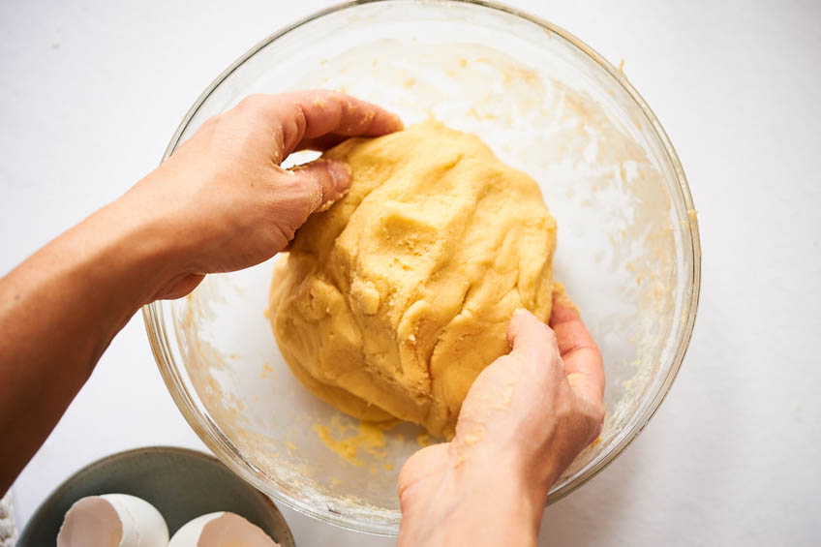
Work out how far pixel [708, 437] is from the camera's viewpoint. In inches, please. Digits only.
17.3

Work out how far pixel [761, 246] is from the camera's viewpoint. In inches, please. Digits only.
18.0

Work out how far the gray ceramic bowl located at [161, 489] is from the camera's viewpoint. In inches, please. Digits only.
16.6

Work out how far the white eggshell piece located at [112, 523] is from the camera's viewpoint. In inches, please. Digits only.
15.3

